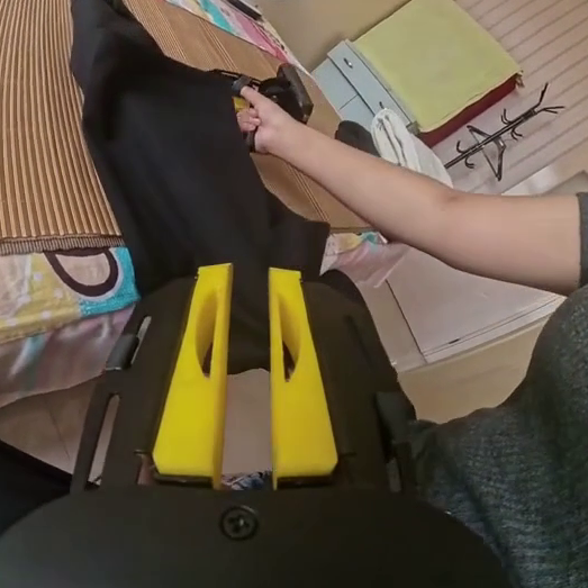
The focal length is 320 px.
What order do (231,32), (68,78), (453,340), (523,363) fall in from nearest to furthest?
1. (68,78)
2. (231,32)
3. (523,363)
4. (453,340)

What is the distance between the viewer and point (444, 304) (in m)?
2.574

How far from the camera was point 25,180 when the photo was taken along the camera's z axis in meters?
0.216

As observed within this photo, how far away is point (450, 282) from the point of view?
2.519 meters

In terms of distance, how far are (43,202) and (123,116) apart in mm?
146

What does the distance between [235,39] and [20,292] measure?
1.094m

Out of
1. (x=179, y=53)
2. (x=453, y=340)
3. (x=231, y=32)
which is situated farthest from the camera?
(x=453, y=340)

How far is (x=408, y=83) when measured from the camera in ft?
6.440

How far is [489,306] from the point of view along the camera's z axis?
239.4cm

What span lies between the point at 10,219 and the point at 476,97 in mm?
2613

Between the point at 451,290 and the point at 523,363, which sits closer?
the point at 523,363

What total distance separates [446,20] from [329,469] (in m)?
2.923

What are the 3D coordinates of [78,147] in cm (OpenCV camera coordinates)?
(-24.1, -16.5, 27.9)

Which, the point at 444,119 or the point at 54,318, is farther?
the point at 444,119

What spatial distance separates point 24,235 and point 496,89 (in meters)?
2.727

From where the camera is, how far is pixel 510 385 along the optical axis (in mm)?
1099

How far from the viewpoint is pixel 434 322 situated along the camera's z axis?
2.632m

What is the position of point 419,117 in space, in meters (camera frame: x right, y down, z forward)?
(0.948, -1.253, 1.998)

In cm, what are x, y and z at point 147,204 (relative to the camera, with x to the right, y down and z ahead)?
(-15.8, -9.7, 31.0)

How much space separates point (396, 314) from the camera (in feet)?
9.077

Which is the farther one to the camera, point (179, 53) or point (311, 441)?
point (179, 53)

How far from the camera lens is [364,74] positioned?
198.1cm

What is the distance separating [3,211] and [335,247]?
0.568m
